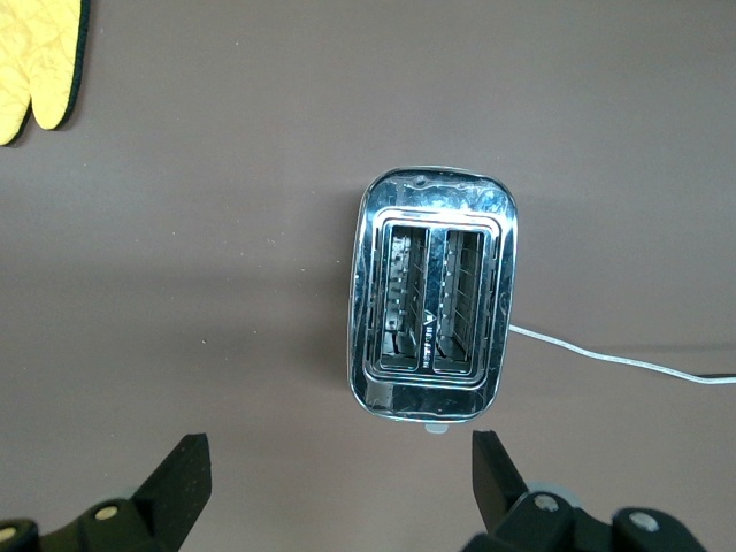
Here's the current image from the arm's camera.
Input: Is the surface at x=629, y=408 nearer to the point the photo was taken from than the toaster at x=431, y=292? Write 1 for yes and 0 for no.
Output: 0
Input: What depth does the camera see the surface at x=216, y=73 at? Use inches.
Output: 22.8
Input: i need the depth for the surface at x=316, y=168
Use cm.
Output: 59.1
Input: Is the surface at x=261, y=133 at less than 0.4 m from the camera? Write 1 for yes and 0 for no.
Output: 0
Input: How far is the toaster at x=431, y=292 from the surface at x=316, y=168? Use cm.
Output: 26.2
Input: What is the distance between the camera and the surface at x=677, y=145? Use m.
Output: 0.581
